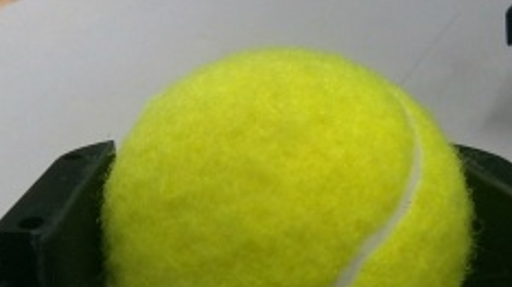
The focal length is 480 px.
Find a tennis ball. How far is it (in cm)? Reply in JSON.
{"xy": [287, 207], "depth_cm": 7.0}
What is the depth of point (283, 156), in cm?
7.1
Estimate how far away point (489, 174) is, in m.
0.091
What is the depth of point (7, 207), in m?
0.247
